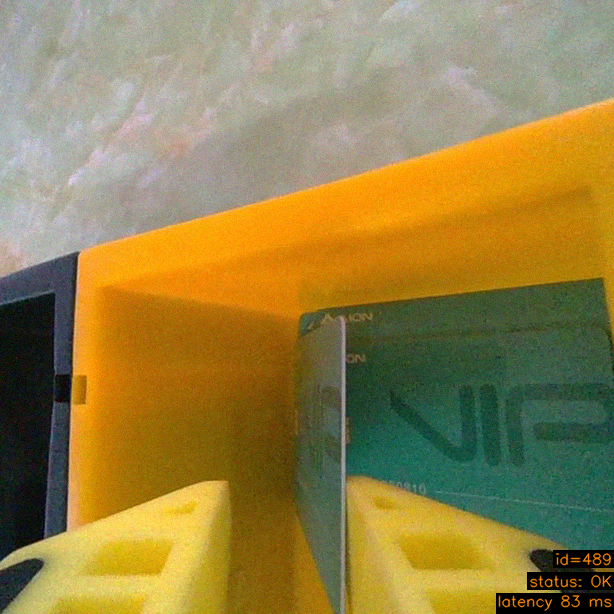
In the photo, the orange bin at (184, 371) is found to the left of the gripper.
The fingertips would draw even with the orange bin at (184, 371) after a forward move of 0.047 m.
